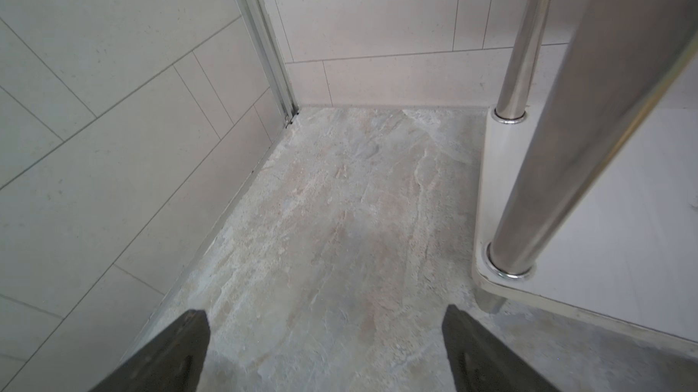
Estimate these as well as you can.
<question>Approach-axis distance from fingertips to the metal leg located at (601, 107), please. In centimetres, please. Digits only.</question>
<answer>3.1</answer>
<question>what's the side-to-side gap from the fingers to the metal leg located at (601, 107)
In centimetres, please. Digits only. Positive means right.</question>
<answer>+9.9</answer>
<question>If I want the jaws centered on the metal leg located at (601, 107) vertically in the wrist view, how far up or down do I go? In centimetres, please. Digits only. Positive means up.</question>
<answer>+6.5</answer>
